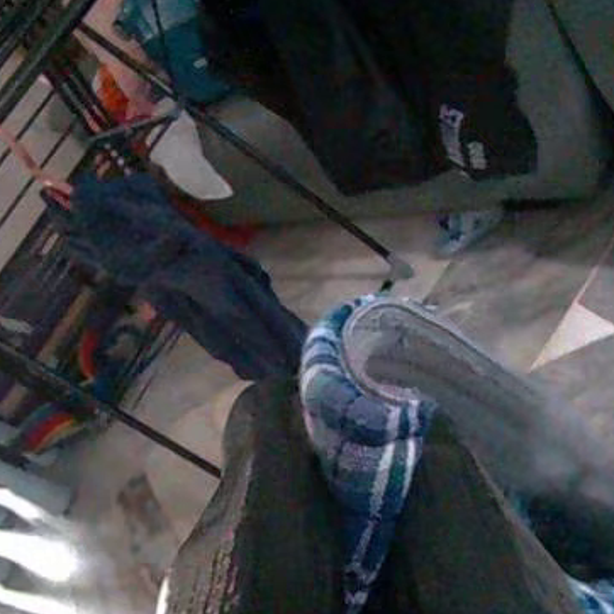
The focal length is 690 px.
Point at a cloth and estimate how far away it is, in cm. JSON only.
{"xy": [126, 228], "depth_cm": 60.1}
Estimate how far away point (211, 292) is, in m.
0.649
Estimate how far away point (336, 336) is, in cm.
7.8
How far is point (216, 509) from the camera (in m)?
0.067
